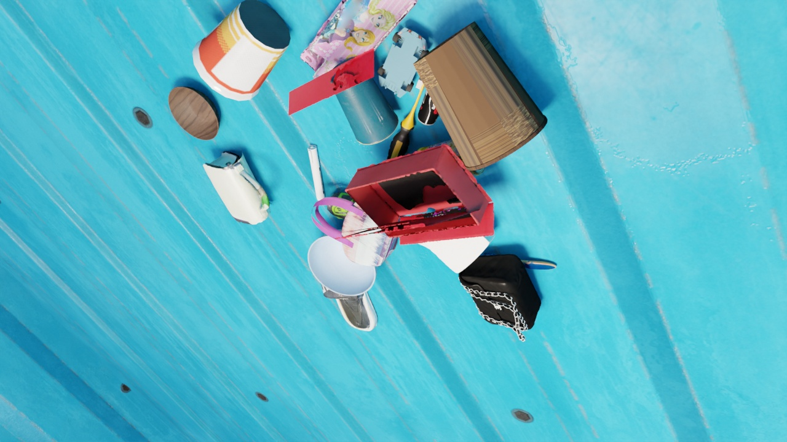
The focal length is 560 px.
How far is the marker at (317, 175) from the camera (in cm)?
111.1
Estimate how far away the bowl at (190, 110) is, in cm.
113.1
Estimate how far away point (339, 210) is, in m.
1.105
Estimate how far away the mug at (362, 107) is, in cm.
89.1
